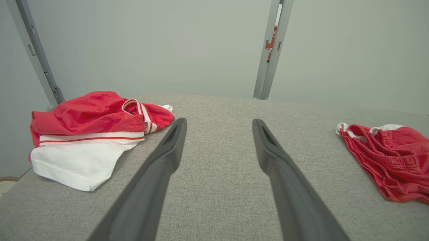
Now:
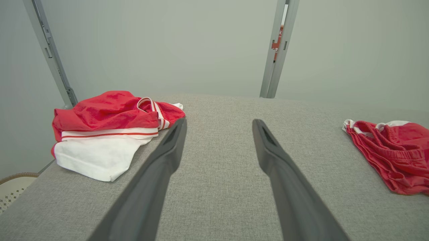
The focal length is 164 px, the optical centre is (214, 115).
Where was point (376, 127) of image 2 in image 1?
[370, 131]
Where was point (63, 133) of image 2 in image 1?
[41, 137]
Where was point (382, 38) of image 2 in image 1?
[374, 40]
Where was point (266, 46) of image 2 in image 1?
[260, 46]
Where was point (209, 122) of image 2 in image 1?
[200, 125]
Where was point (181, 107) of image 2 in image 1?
[170, 109]
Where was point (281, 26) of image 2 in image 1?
[275, 26]
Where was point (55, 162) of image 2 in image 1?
[32, 169]
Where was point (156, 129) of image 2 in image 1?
[142, 133]
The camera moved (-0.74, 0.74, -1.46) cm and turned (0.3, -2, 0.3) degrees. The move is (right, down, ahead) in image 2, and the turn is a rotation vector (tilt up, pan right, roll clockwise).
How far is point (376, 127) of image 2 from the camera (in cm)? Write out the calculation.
In image 1: (370, 131)
Lens distortion: too large to triangulate
Depth ≈ 28.4 cm
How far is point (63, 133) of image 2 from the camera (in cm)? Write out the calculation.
In image 1: (41, 137)
Lens distortion: too large to triangulate
Depth ≈ 26.3 cm
